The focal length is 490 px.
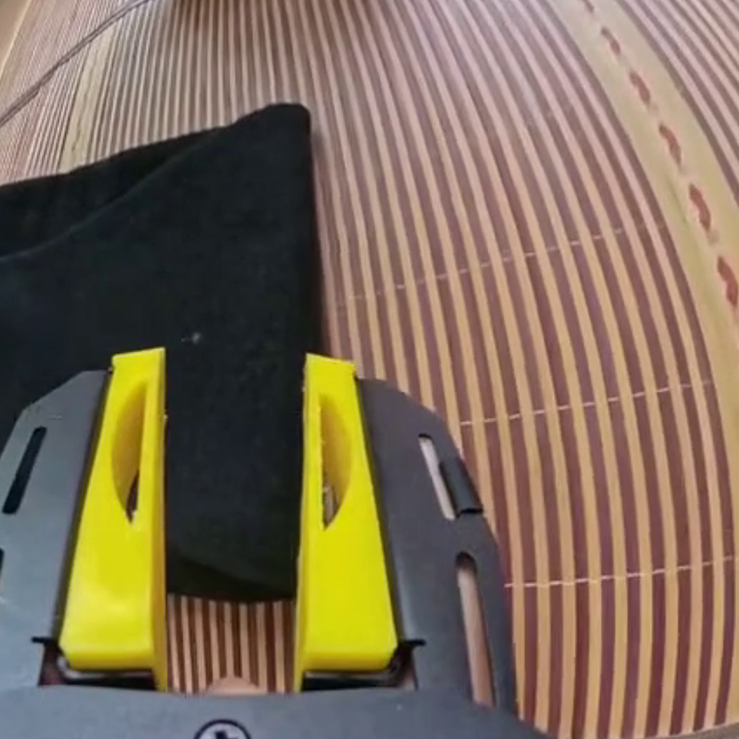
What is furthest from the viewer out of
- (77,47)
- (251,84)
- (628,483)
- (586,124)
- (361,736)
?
(77,47)

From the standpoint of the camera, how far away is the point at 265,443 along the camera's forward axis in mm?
234

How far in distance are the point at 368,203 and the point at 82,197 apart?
23.1cm

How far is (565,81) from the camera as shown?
9.59 inches

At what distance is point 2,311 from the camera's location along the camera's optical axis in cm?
31.4

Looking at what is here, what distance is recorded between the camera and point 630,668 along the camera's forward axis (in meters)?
0.175

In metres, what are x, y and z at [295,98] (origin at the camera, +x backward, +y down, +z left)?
(-0.308, -0.188, 0.043)

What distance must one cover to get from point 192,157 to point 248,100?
81 mm

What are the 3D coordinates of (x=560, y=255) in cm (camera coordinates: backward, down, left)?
(-22.8, -5.3, -9.3)

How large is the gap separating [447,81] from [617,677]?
1.047 feet

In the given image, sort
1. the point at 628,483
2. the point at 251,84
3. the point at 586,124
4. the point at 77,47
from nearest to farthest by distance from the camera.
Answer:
the point at 628,483 → the point at 586,124 → the point at 251,84 → the point at 77,47

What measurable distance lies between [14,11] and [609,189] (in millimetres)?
1171

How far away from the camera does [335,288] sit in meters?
0.265

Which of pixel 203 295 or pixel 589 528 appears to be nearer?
pixel 589 528

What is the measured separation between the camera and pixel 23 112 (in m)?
0.488

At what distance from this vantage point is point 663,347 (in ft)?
0.665

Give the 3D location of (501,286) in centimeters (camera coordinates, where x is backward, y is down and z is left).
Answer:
(-23.4, -3.9, -6.4)

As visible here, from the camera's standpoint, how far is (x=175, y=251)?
0.275 metres

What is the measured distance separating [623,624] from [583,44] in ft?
0.979

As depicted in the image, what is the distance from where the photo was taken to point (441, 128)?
0.866 feet

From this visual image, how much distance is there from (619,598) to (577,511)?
4.2 centimetres

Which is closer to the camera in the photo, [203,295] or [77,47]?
[203,295]

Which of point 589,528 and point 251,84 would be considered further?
point 251,84
